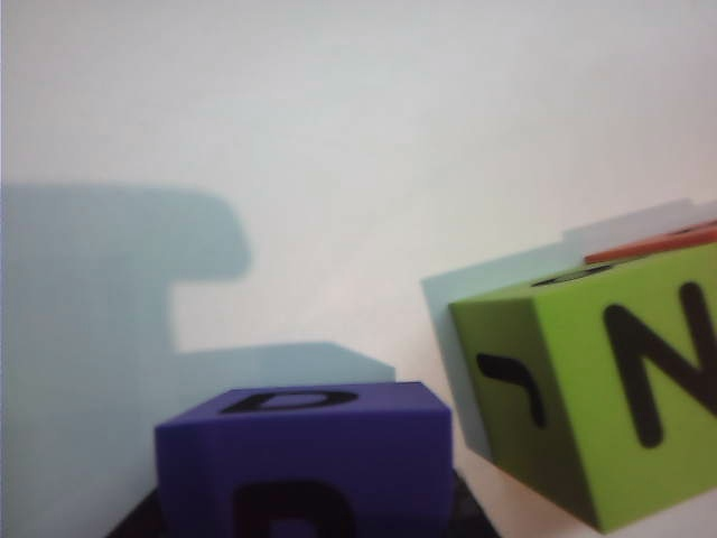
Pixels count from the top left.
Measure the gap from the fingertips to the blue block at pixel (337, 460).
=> 0.9in
